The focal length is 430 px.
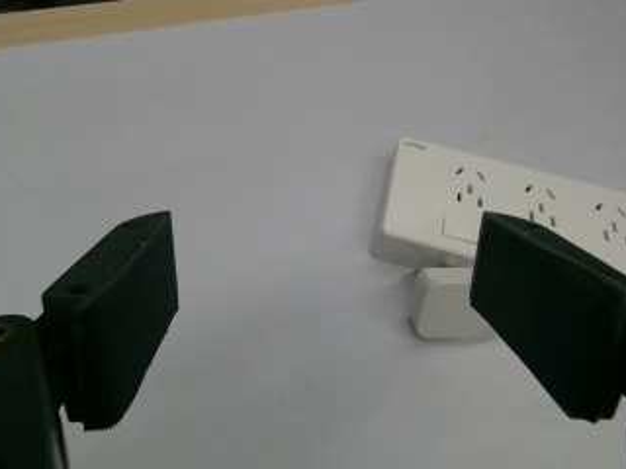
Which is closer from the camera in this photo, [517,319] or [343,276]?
[517,319]

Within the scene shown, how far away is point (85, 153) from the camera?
0.285 meters

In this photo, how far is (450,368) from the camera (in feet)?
0.735

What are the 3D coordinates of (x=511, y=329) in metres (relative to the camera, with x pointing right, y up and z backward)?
(0.044, -0.021, -0.095)

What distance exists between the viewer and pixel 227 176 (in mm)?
286

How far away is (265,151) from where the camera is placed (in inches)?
11.94

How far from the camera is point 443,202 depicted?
258mm

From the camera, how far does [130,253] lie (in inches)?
3.25

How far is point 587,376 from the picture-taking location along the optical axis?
78 millimetres

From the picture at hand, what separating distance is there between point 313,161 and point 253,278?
0.103 metres

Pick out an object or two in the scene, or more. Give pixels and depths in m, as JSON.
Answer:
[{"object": "strip", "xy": [570, 208], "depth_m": 0.266}]

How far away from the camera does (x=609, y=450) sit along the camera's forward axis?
209mm

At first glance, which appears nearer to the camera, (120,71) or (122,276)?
(122,276)

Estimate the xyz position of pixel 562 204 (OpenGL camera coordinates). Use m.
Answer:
(0.154, 0.019, -0.267)

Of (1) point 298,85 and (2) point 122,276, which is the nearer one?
(2) point 122,276

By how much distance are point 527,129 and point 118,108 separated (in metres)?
0.320

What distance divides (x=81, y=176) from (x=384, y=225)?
19.8cm

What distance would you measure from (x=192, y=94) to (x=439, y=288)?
0.790 feet
